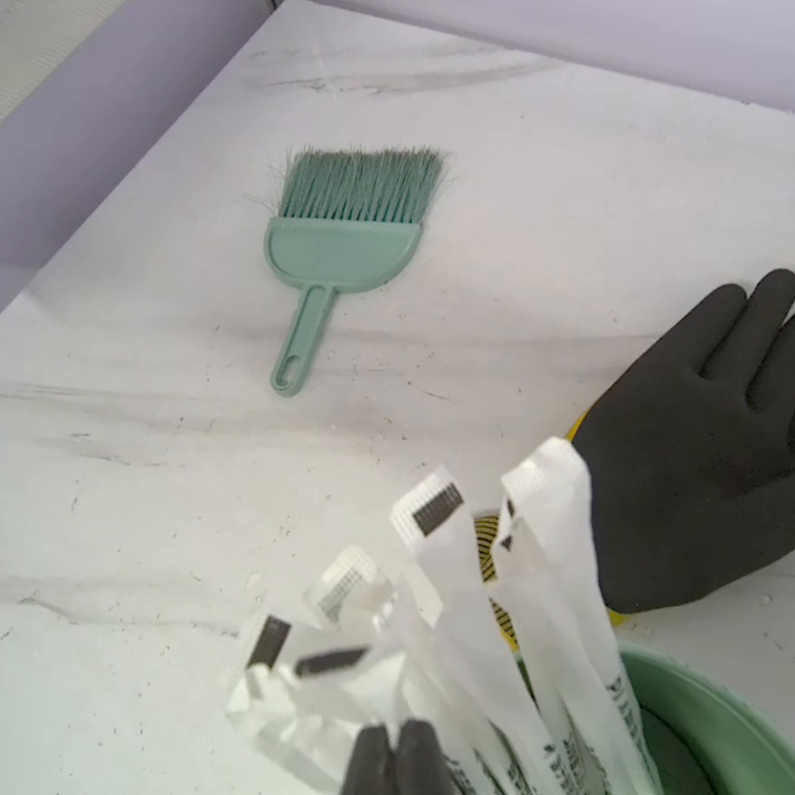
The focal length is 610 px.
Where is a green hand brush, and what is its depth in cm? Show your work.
Location: (343, 233)
Endpoints: (286, 396), (372, 153)
Span in the image = √((372 − 286)² + (396 − 153)²) = 258 px
Actual span ≈ 18.9 cm
Depth = focal length × actual span ÷ span in the image = 610 × 18.9 ÷ 258 = 44.7 cm
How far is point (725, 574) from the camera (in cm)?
26.8
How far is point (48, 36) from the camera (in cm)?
37.0
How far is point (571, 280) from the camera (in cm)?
37.9
